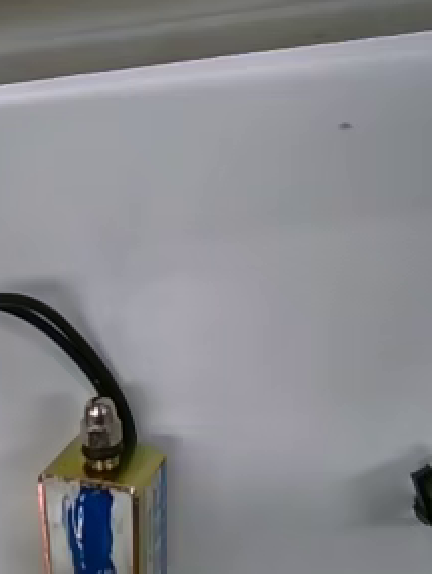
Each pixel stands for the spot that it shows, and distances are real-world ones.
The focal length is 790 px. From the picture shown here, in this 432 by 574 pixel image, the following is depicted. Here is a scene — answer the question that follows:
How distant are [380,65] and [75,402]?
69 millimetres

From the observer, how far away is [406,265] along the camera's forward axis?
0.413 ft

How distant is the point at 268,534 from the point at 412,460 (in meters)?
0.027

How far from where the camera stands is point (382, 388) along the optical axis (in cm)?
13.0

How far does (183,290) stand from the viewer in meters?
0.122

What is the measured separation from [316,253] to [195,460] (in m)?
0.039

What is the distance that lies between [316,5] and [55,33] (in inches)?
1.38

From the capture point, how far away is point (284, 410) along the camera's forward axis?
12.9 centimetres

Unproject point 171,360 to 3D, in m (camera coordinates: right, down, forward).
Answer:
(-0.007, 0.012, 0.125)

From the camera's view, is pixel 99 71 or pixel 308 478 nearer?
pixel 99 71

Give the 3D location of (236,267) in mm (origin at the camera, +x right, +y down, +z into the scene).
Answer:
(3, -3, 122)

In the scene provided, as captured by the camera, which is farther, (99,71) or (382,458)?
(382,458)

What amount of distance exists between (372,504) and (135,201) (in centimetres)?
6.5

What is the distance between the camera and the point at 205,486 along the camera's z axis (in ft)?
0.429

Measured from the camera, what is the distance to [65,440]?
12.6cm

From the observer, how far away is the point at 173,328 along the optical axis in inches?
4.86

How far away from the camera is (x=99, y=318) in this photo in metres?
0.121

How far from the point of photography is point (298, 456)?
13.1 centimetres

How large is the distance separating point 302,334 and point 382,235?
19 mm

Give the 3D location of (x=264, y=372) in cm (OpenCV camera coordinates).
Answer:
(0.7, 1.4, 12.7)
